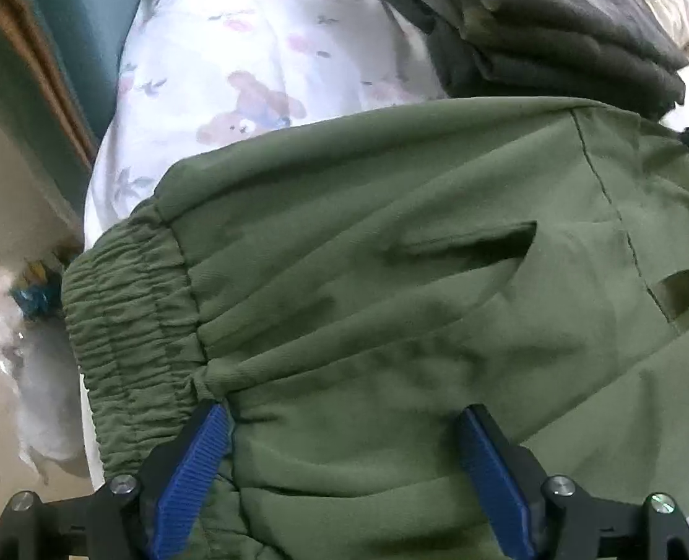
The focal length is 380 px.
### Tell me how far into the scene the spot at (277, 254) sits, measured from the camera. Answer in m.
0.12 m

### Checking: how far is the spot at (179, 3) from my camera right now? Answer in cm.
22 cm

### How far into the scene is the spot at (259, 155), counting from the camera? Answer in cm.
12 cm

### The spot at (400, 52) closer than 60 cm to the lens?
yes

